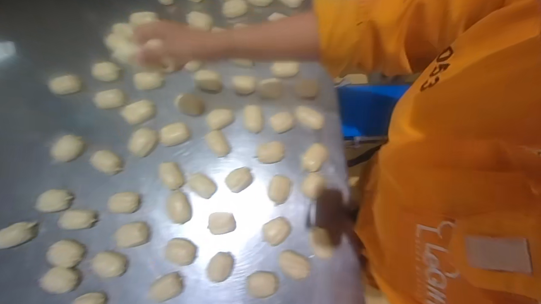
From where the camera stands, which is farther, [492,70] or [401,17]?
[401,17]

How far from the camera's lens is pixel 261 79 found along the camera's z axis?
58.4 centimetres

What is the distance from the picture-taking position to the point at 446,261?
0.659 ft

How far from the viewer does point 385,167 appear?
0.292 metres

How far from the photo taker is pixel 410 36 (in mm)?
301

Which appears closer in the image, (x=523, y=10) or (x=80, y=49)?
(x=523, y=10)

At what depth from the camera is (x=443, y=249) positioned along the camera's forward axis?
8.04 inches

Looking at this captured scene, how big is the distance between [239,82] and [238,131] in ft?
0.392

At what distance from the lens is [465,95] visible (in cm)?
21.6

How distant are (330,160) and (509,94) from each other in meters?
0.392

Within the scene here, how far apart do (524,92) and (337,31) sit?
0.240 metres

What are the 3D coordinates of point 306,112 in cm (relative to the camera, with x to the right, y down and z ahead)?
(8.1, -9.1, 56.2)

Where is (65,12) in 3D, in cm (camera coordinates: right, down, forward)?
(-58.7, -39.9, 70.5)

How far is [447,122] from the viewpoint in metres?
0.226

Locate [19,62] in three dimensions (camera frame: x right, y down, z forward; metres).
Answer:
(-0.671, -0.240, 0.660)

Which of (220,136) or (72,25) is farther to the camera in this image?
(72,25)

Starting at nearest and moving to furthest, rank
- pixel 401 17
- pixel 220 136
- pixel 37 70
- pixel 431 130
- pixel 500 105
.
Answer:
pixel 500 105 → pixel 431 130 → pixel 401 17 → pixel 220 136 → pixel 37 70

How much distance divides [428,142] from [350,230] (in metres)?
0.335

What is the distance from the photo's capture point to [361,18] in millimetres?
340

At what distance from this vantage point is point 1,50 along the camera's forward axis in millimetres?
644

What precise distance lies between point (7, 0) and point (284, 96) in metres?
0.782

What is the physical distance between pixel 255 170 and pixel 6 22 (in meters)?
0.767

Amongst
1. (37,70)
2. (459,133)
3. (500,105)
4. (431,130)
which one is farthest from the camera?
(37,70)
